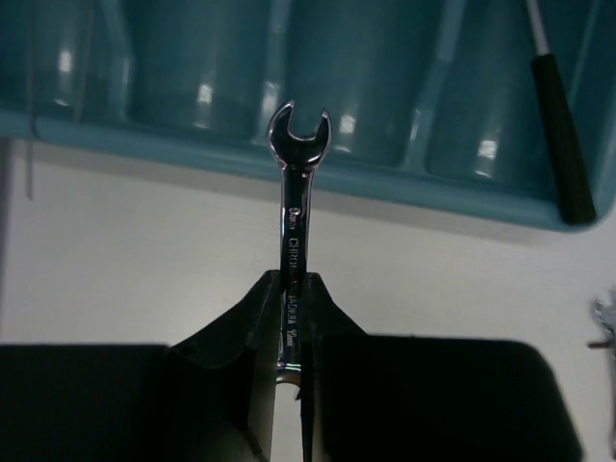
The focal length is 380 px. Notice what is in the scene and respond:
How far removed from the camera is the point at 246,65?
312 mm

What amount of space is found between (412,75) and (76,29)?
0.927 ft

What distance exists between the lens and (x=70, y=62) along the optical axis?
31.3 centimetres

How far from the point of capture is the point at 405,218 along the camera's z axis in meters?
0.356

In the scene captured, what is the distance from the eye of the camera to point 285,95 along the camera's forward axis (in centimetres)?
29.9

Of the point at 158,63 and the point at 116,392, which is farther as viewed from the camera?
the point at 158,63

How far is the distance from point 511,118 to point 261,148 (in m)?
0.219

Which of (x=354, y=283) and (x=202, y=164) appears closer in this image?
(x=202, y=164)

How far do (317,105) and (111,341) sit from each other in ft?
0.995

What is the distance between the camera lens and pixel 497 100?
1.052ft

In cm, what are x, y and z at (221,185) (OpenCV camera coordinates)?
(-7.8, -4.9, 35.5)

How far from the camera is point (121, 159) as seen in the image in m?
0.354

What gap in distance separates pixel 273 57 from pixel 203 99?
7.6 cm

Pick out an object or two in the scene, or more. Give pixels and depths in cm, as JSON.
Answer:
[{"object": "silver wrench", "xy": [294, 231], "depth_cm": 13.4}]

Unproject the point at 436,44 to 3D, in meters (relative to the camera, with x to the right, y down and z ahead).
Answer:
(0.095, -0.138, 0.268)

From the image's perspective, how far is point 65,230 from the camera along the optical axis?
36.3cm

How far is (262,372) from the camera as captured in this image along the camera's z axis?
99 millimetres
